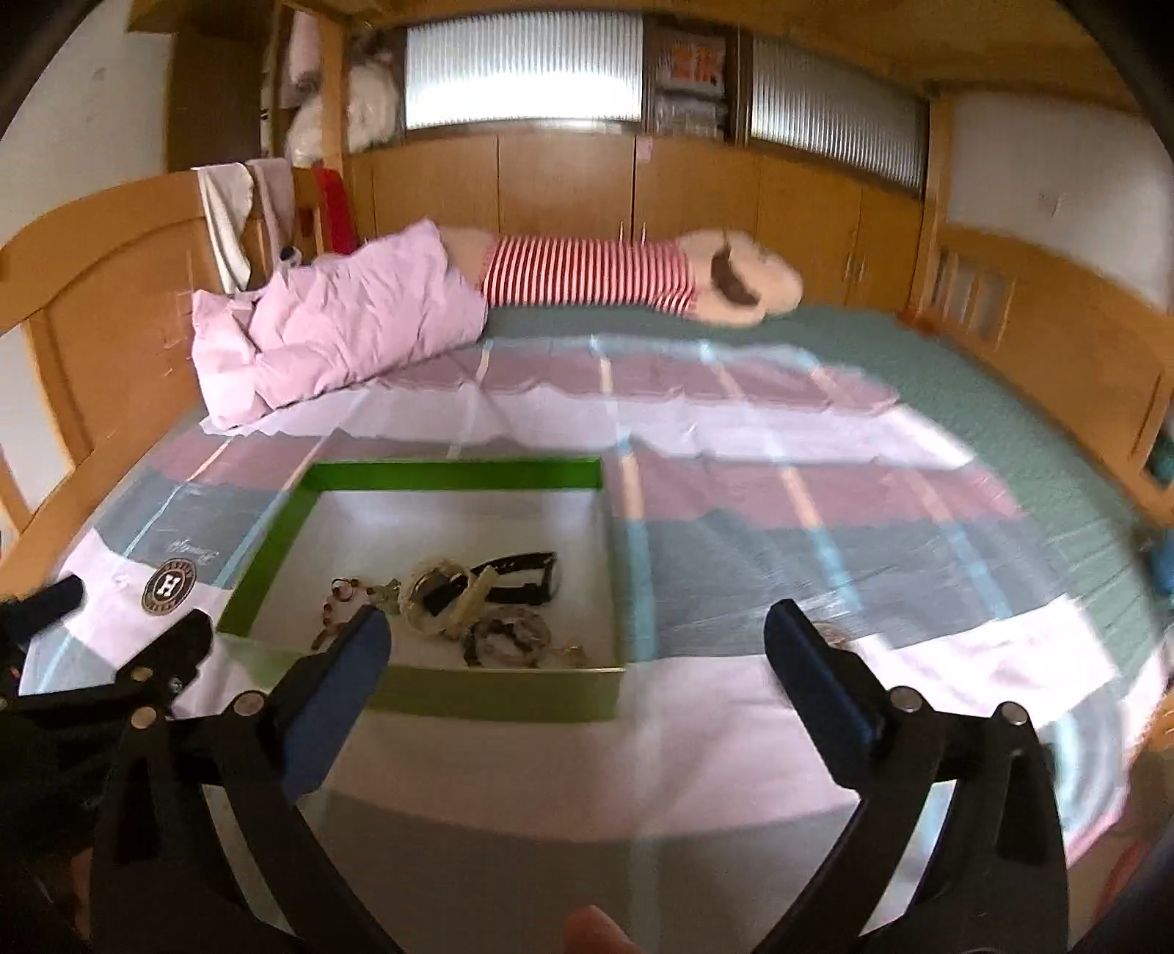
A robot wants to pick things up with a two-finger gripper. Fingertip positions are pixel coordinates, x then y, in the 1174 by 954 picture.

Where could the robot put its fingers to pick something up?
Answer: [[467, 650], [478, 561]]

